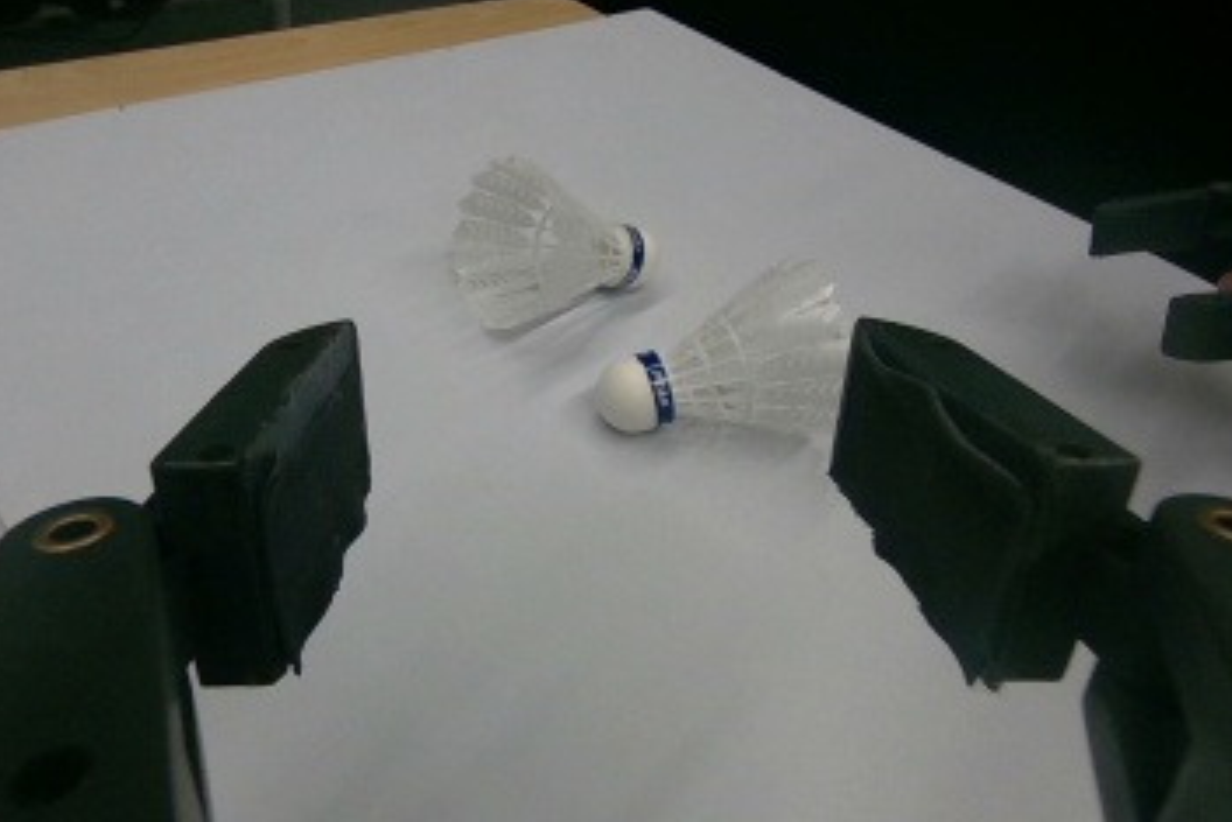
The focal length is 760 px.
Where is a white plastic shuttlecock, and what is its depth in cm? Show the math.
Pixel: (540, 253)
Edge pixels: (500, 328), (577, 203)
Span in the image = √((577 − 500)² + (328 − 203)²) = 147 px
Actual span ≈ 5.5 cm
Distance = focal length × actual span ÷ span in the image = 760 × 5.5 ÷ 147 = 28.4 cm
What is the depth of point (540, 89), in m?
0.460
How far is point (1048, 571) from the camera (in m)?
0.072
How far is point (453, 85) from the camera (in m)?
0.441
